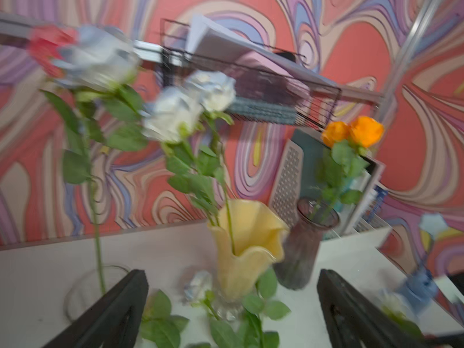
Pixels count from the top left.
### As the camera sees it, are both 'the gripper isn't left of the yellow vase' and 'the yellow vase isn't right of the gripper' true? Answer in JSON.
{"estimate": "no"}

### If the yellow vase slid into the pink rose at pixel (51,38), which way would the pink rose at pixel (51,38) get knocked from the camera's view, right or left? Answer in JSON.
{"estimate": "left"}

### Pulled directly away from the camera, would the pink rose at pixel (51,38) lead the way ahead of the yellow vase? Answer in JSON.
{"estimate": "no"}

### Someone says the yellow vase is farther from the camera than the pink rose at pixel (51,38). Are they right? Answer in JSON.
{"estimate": "yes"}

### Scanning this photo from bottom to top, which do you reach first, the pink rose at pixel (51,38) or the yellow vase? Answer in JSON.
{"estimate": "the yellow vase"}

